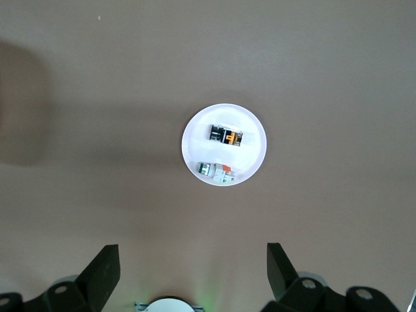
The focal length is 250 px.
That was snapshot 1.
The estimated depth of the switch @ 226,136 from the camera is 534 millimetres.
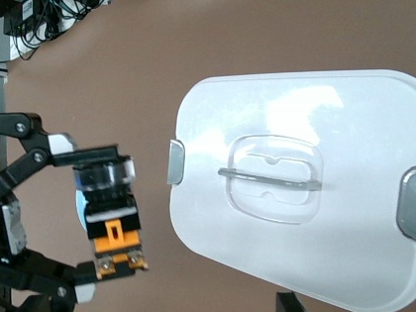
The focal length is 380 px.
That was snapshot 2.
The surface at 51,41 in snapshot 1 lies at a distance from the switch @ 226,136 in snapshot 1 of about 403 millimetres.
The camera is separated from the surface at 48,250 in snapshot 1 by 635 millimetres.
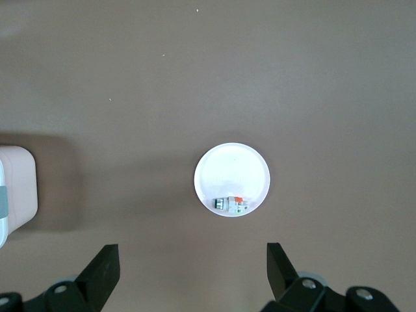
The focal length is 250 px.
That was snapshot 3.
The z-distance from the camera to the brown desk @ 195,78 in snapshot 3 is 603 millimetres.
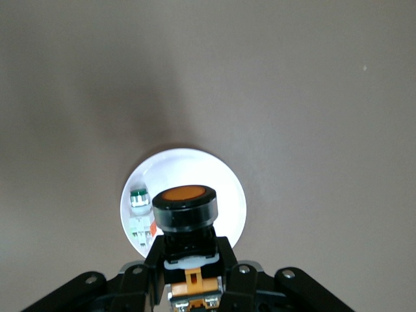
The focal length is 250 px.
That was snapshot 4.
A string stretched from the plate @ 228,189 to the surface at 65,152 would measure 247 millimetres.
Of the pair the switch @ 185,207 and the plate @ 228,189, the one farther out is the plate.
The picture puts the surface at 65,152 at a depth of 370 millimetres.
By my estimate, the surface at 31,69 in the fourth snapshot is 354 millimetres from the camera.
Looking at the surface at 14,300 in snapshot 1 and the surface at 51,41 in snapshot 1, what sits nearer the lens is the surface at 14,300 in snapshot 1.
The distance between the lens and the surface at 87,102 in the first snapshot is 535 millimetres.
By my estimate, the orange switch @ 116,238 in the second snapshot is 194 millimetres from the camera.
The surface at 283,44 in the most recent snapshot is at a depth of 362 millimetres.
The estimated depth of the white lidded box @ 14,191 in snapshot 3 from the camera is 540 millimetres.
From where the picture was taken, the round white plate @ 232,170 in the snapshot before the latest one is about 624 millimetres away.
